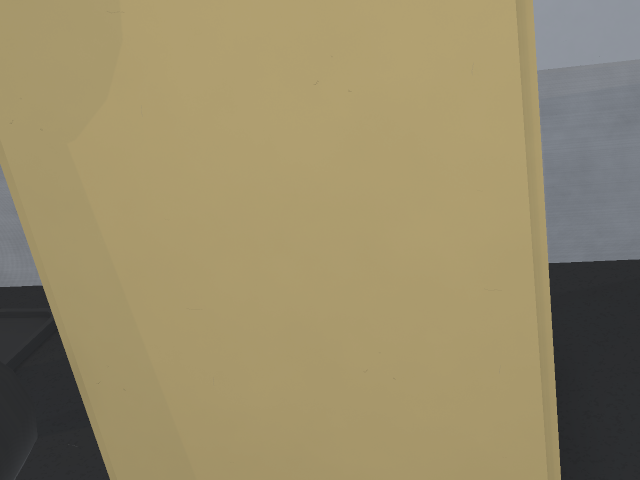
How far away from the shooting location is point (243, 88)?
369 mm

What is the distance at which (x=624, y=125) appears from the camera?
99.4 cm

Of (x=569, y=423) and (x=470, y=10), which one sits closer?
(x=470, y=10)

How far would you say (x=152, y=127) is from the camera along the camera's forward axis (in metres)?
0.385

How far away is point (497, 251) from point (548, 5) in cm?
283.8

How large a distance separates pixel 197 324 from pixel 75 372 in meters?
0.089

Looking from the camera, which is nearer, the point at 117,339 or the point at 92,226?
the point at 92,226

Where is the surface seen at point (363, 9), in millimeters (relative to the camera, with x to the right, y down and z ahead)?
(19, -100, 344)

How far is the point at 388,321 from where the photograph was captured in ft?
1.341

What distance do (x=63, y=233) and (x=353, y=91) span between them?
6.85 inches

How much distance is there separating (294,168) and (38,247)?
0.151m

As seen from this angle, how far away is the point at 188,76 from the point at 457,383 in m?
0.207

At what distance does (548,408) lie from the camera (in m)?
0.419

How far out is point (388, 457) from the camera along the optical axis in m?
0.446

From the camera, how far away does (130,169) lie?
1.302 feet

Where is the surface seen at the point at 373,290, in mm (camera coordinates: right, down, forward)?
(27, 26, 403)

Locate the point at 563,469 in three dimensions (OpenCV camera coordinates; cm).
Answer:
(15.4, 14.5, 50.2)

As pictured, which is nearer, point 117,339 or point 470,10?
point 470,10

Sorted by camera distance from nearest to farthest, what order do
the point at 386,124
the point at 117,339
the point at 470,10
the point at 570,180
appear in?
1. the point at 470,10
2. the point at 386,124
3. the point at 117,339
4. the point at 570,180

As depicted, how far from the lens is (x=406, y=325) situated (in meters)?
0.408

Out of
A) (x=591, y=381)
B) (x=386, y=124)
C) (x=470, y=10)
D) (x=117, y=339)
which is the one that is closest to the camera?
(x=470, y=10)

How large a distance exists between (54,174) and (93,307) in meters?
0.078

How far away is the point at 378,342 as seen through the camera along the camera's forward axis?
16.35 inches
